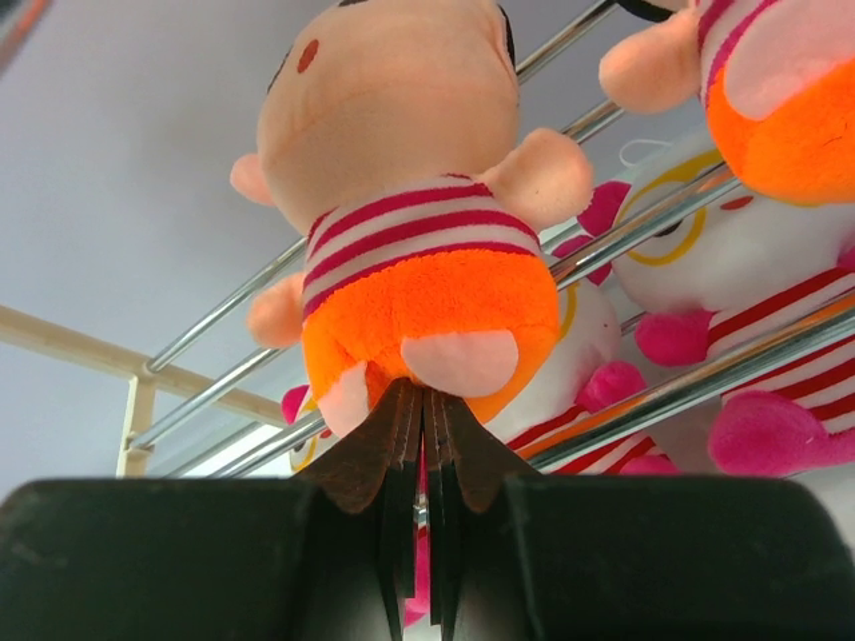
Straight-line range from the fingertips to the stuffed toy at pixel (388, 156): 2.8 in.
